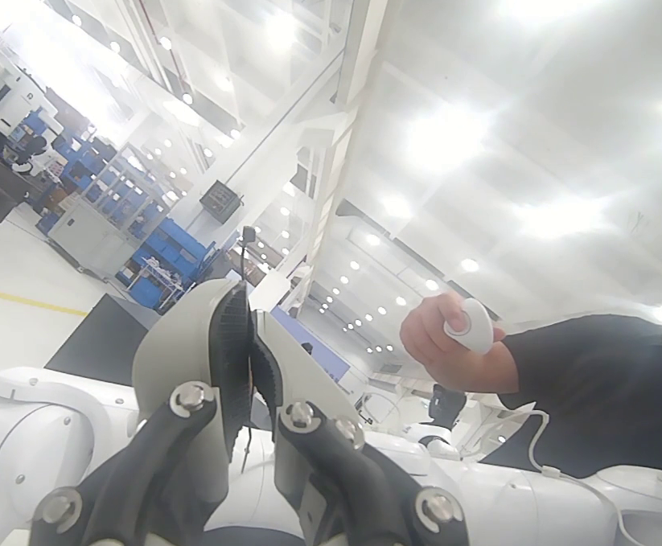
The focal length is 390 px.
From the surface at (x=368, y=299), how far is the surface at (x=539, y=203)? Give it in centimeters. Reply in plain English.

The vector from the surface at (x=368, y=299) to the surface at (x=539, y=203) has a length of 325 cm.

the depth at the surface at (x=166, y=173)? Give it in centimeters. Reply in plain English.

The surface at (x=166, y=173) sits 646 cm from the camera.

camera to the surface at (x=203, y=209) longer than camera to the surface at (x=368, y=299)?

no

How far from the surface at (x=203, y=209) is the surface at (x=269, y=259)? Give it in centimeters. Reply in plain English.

The surface at (x=203, y=209) lies at a distance from the surface at (x=269, y=259) of about 182 cm.

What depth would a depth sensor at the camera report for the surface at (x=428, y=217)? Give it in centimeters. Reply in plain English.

The z-distance from the camera to the surface at (x=428, y=217) is 606 cm.

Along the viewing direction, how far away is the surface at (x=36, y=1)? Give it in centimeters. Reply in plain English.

The distance between the camera and the surface at (x=36, y=1) comes out to 527 cm.

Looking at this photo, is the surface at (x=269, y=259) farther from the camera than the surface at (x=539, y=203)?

yes

